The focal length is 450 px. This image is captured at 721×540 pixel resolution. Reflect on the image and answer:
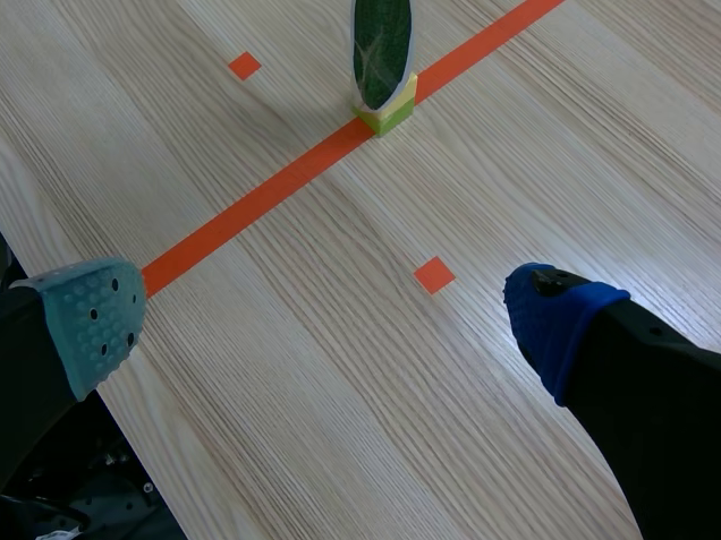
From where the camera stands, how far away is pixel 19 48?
35.2 cm

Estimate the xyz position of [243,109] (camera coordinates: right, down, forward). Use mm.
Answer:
(-87, -120, 328)

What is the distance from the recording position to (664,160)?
307mm

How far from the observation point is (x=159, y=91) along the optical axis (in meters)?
0.336

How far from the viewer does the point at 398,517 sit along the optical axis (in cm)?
24.8

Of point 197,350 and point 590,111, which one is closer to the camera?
point 197,350

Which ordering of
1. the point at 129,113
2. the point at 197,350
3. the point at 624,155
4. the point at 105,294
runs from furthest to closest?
the point at 129,113
the point at 624,155
the point at 197,350
the point at 105,294

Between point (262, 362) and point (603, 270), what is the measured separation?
0.744 feet

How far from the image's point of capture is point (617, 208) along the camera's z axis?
29.7cm

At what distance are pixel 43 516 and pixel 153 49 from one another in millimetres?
440

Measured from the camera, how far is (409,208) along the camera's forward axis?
30.2 centimetres

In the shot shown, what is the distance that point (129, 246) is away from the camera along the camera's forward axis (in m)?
0.299

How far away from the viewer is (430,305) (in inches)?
11.11

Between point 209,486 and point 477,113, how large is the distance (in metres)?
0.303

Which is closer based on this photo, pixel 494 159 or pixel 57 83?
pixel 494 159

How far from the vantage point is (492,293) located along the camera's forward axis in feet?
0.930

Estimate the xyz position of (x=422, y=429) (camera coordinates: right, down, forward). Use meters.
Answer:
(0.036, 0.094, 0.261)

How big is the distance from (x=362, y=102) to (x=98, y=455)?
405 millimetres

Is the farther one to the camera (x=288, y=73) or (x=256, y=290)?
(x=288, y=73)

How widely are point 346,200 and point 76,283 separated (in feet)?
0.748

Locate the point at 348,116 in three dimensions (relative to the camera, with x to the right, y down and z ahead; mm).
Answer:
(-9, -113, 324)

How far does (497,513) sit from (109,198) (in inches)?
12.64

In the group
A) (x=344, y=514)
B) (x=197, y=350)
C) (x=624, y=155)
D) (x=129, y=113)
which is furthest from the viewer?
(x=129, y=113)
